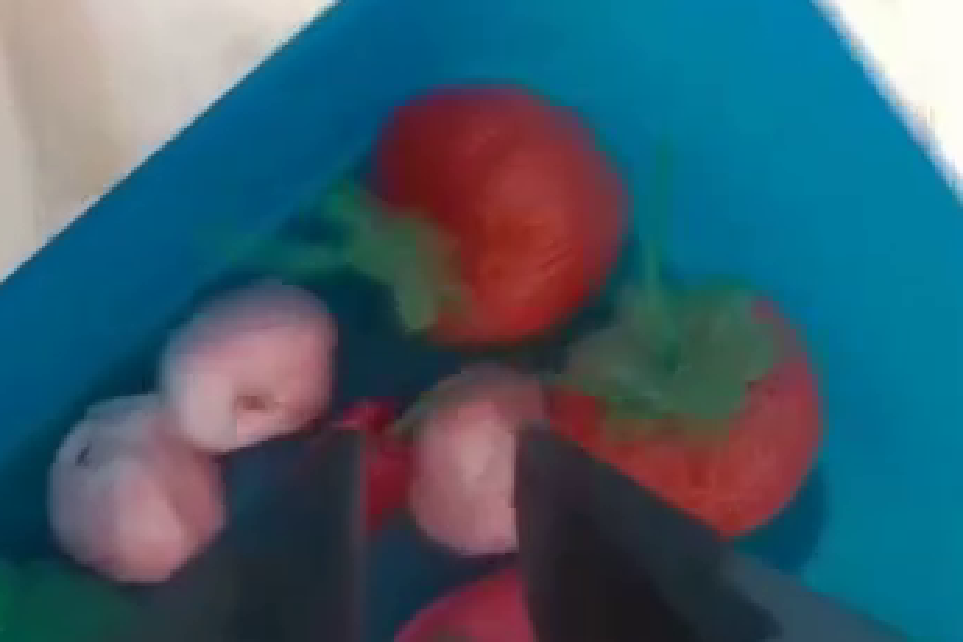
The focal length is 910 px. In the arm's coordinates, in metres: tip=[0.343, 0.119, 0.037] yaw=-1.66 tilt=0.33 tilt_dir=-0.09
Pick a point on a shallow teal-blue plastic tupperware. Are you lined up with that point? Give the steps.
Shallow teal-blue plastic tupperware: pixel (930, 269)
Where the gripper would land: (432, 418)
Offset right in the picture ≈ 0.091 m
Offset up in the picture ≈ 0.023 m
Picture right, in the arm's axes = (cos(yaw), sin(yaw)) = (cos(-1.66), sin(-1.66)) = (-0.089, -0.996)
Picture up, in the arm's axes = (-sin(yaw), cos(yaw)) = (0.996, -0.089)
Move = offset right * picture right + offset up * picture up = 0.091 * (-0.089, -0.996) + 0.023 * (0.996, -0.089) = (0.015, -0.093) m
New position = tip + move = (0.343, 0.119) + (0.015, -0.093) = (0.358, 0.026) m
Distance to move = sqrt(0.015^2 + (-0.093)^2) = 0.094 m
Lined up (within 0.02 m)? 0.094 >= 0.02, so no
